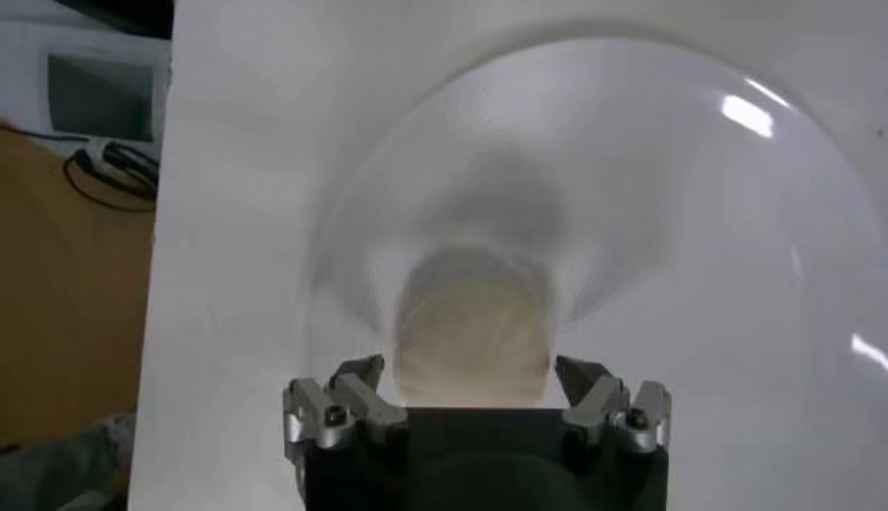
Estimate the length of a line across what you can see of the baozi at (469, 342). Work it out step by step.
True size ≈ 8.7 cm
Endpoints: (396, 342), (547, 342)
Size in the image = 547 − 396 = 151 px
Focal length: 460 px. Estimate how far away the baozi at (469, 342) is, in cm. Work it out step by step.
Depth = focal length × true size / size in the image = 460 × 8.7 / 151 = 26.5 cm
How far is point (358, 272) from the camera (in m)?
0.243
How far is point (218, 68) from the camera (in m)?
0.247
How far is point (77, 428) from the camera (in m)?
0.970
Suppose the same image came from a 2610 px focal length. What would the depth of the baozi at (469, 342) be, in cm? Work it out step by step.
Depth = focal length × true size / size in the image = 2610 × 8.7 / 151 = 150.4 cm
